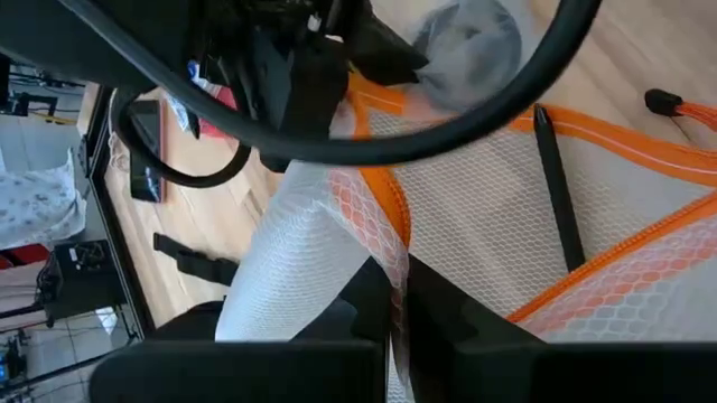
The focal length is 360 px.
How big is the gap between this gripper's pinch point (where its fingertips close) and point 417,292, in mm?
32

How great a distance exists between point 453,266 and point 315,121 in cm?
14.7

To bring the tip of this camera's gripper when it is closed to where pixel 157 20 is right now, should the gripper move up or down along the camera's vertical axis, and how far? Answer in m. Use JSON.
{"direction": "up", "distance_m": 0.080}

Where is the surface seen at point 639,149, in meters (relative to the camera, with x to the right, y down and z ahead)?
(0.145, -0.029, 0.187)

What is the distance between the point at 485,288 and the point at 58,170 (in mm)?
4611

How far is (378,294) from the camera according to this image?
0.245ft

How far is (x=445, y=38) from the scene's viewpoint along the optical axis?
25.2 centimetres

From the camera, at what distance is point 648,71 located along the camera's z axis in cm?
18.3

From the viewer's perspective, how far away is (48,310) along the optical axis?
84.20 inches

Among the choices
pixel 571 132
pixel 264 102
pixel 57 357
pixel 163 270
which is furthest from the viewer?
pixel 57 357

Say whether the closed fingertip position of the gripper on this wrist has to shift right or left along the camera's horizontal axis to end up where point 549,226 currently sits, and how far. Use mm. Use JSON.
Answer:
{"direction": "right", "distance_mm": 102}

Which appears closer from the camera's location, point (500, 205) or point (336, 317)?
point (336, 317)

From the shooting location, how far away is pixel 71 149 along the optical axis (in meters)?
3.642

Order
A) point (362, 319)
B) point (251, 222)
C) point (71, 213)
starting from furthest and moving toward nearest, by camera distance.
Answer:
point (71, 213) → point (251, 222) → point (362, 319)

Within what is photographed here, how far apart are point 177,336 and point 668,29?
1.524ft

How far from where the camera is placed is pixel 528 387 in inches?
1.52

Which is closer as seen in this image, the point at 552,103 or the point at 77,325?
the point at 552,103

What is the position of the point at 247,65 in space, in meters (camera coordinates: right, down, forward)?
(-0.055, -0.067, 0.173)

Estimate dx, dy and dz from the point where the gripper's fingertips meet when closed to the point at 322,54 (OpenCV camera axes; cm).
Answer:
(-2.7, -8.4, 4.7)

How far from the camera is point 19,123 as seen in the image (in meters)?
3.285

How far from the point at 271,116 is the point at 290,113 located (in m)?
0.011

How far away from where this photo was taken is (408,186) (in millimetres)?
277

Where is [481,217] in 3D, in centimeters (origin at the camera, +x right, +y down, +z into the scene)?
(8.0, 0.9, 24.3)

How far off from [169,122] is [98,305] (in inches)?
94.90

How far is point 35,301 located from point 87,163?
2404mm

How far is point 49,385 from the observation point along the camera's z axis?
2.628 meters

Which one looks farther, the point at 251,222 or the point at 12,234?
the point at 12,234
